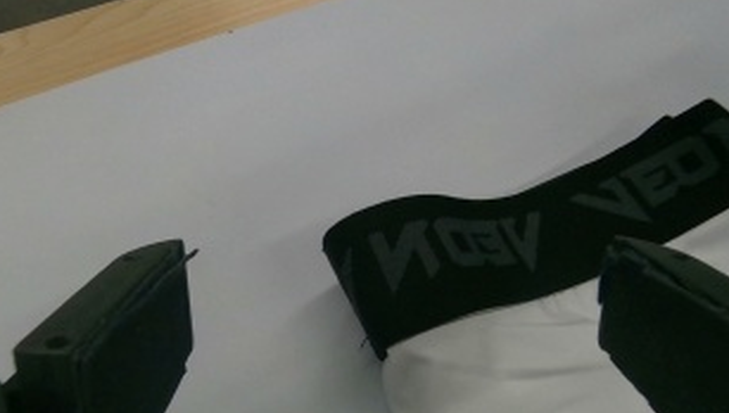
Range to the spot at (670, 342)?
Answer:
0.081 meters
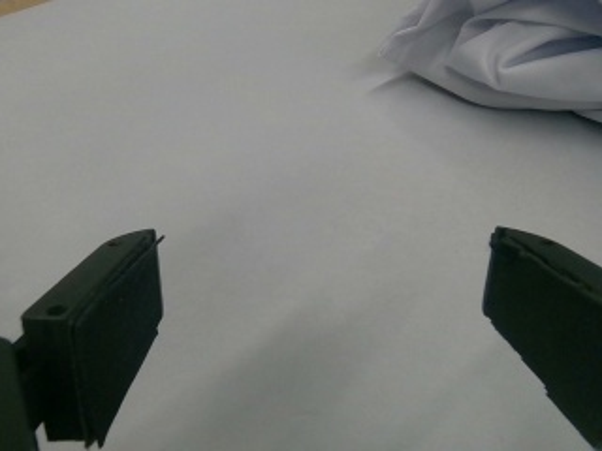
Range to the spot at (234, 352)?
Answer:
0.138 meters
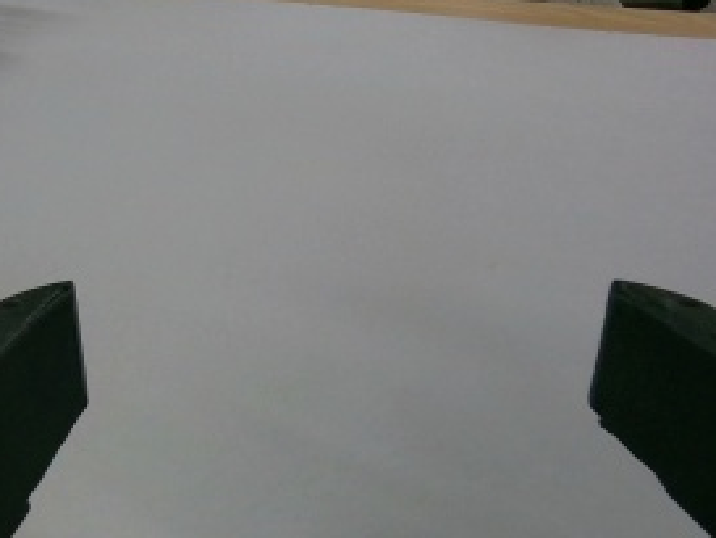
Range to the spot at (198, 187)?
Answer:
0.260 meters
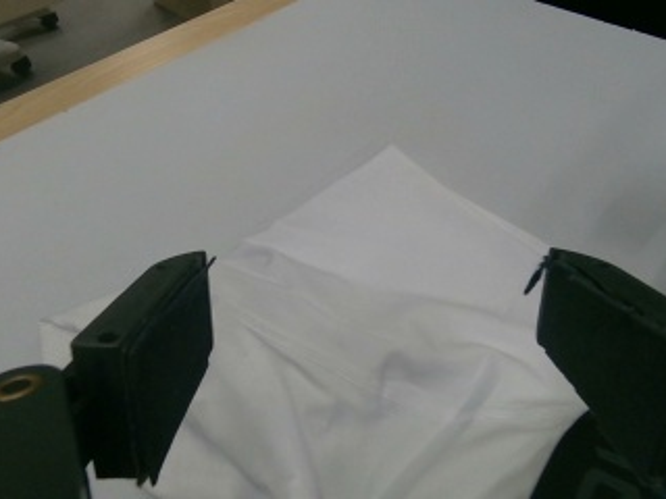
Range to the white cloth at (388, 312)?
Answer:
0.231 meters
